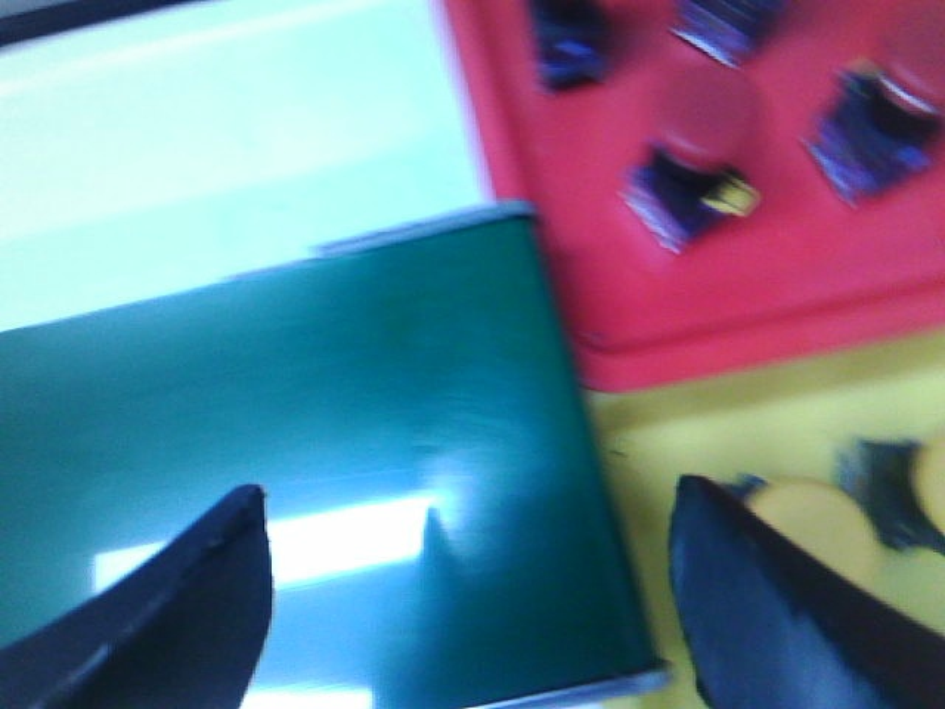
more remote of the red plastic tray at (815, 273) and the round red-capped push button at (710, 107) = The red plastic tray
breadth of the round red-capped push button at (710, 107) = 3.3 centimeters
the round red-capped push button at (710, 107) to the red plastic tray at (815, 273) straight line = 10.2 centimeters
